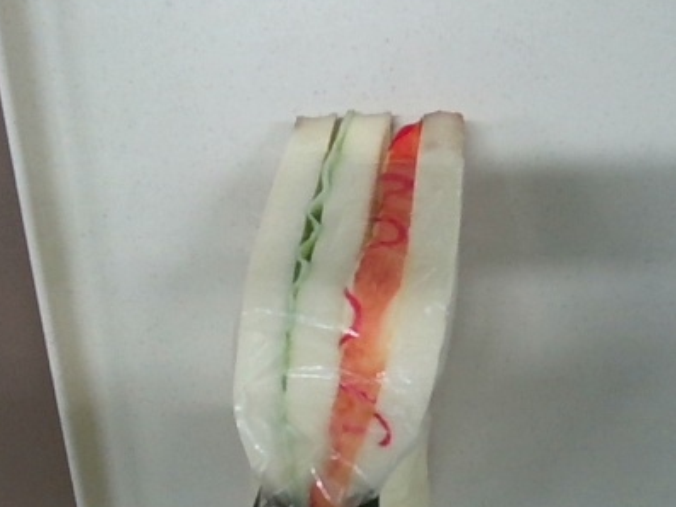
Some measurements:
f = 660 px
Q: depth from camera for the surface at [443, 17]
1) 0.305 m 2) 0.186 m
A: 2
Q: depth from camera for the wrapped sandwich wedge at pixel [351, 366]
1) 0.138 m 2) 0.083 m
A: 1
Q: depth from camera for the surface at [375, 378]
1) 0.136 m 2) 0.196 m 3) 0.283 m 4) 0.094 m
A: 1
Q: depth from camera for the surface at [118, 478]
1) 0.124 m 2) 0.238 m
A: 2
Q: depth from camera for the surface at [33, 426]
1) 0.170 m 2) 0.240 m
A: 2
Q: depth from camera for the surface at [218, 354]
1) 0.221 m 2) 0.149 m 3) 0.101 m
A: 1
